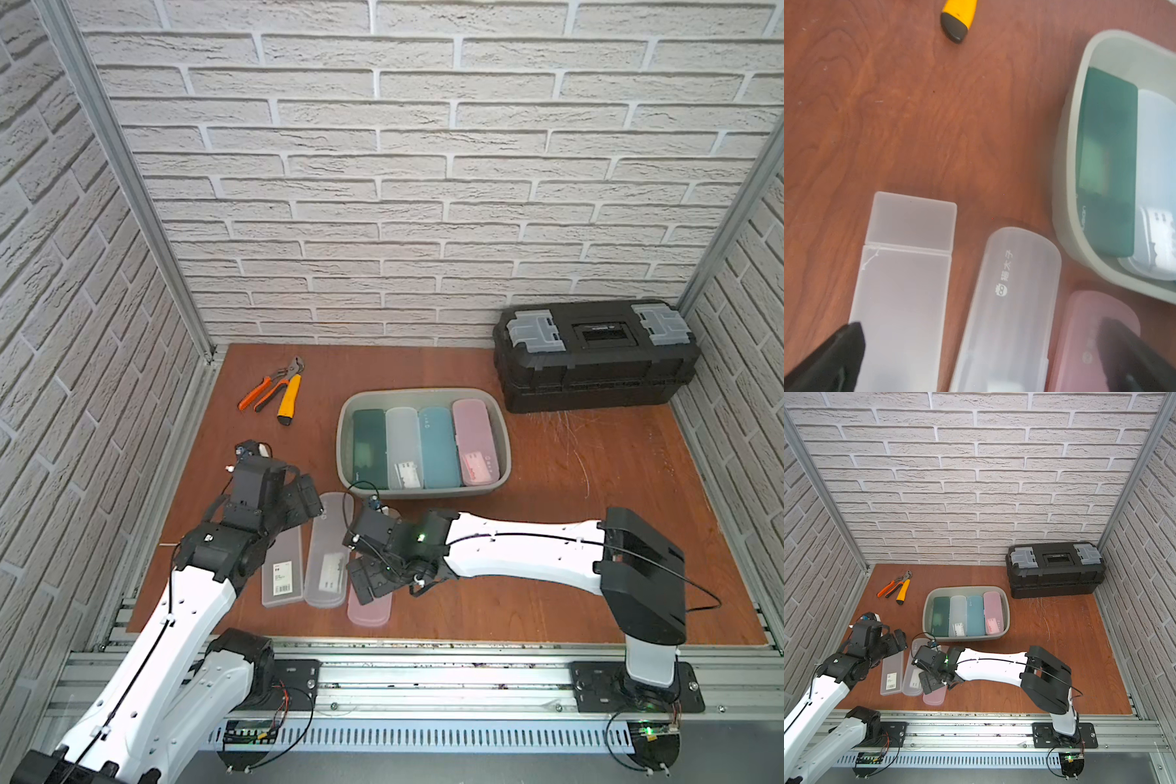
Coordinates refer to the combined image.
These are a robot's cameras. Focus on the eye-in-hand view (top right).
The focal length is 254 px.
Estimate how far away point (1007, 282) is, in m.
0.229
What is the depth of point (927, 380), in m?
0.194
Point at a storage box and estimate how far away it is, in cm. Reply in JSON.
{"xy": [1067, 157], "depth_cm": 22.5}
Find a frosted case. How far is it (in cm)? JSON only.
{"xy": [1011, 298], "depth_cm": 22.7}
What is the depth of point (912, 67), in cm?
28.1
